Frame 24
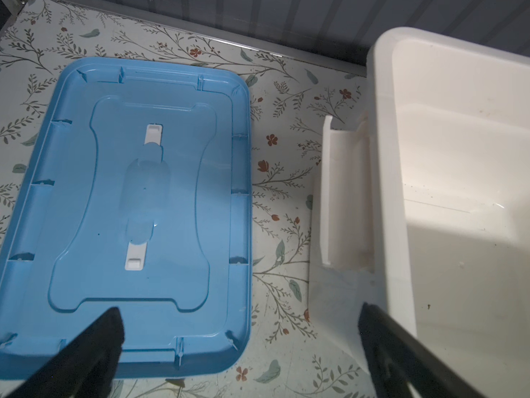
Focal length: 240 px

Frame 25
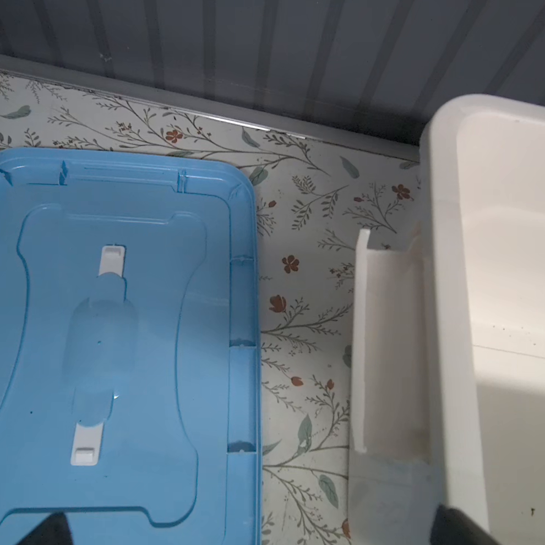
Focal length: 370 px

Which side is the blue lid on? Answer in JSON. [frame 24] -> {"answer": "left"}
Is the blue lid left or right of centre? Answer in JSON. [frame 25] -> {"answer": "left"}
